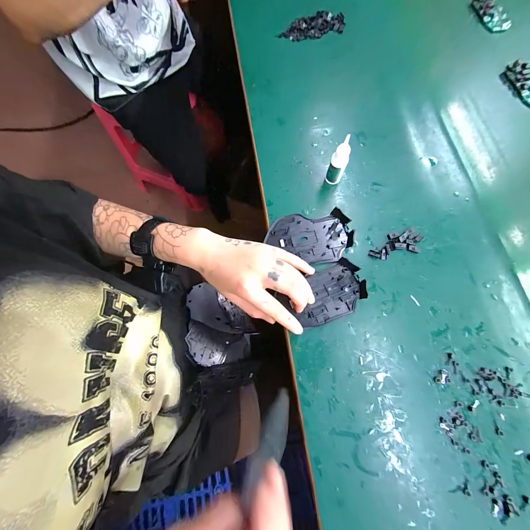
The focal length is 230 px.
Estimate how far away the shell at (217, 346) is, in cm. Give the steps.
Opposite edges: (185, 338), (249, 355)
Real size ≈ 10.2 cm
Size in pixels = √((249 − 185)² + (355 − 338)²) = 66 px
Distance from the camera = focal length × real size / size in pixels = 230 × 10.2 / 66 = 35.5 cm
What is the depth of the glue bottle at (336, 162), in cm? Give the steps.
Opposite edges: (350, 134), (328, 184)
Real size ≈ 7.2 cm
Size in pixels = √((350 − 328)² + (184 − 134)²) = 55 px
Distance from the camera = focal length × real size / size in pixels = 230 × 7.2 / 55 = 30.1 cm
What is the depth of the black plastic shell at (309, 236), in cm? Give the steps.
Opposite edges: (266, 244), (353, 230)
Real size ≈ 11.8 cm
Size in pixels = √((353 − 266)² + (244 − 230)²) = 88 px
Distance from the camera = focal length × real size / size in pixels = 230 × 11.8 / 88 = 30.8 cm
